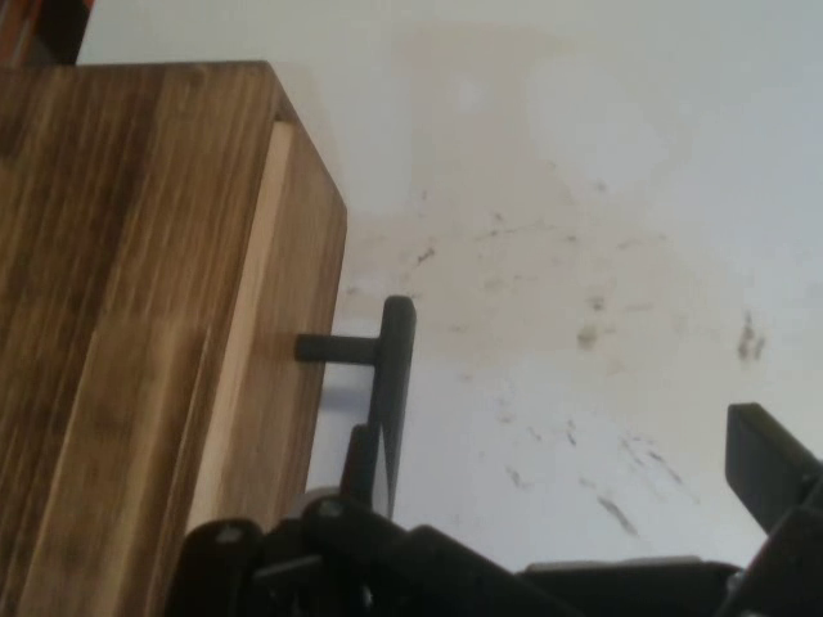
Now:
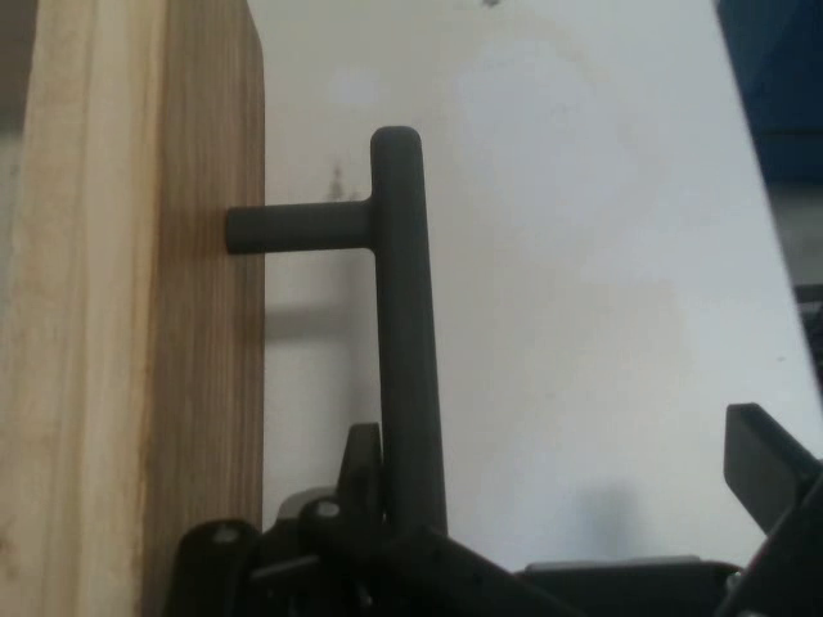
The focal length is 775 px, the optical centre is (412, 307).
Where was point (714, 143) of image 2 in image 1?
out of view
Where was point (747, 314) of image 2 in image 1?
out of view
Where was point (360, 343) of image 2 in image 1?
hidden
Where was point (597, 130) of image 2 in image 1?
out of view
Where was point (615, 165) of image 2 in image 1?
out of view
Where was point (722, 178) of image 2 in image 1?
out of view
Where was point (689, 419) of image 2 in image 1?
out of view
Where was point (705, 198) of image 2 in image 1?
out of view
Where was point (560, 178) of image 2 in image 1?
out of view
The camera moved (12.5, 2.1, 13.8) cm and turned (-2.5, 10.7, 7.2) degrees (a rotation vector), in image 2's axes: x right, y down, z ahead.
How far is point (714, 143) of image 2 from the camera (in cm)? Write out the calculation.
Same point in image 1: out of view, so can't triangulate
Depth ~ 29.2 cm
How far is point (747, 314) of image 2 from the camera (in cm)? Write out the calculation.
Same point in image 1: out of view, so can't triangulate
Depth ~ 27.0 cm
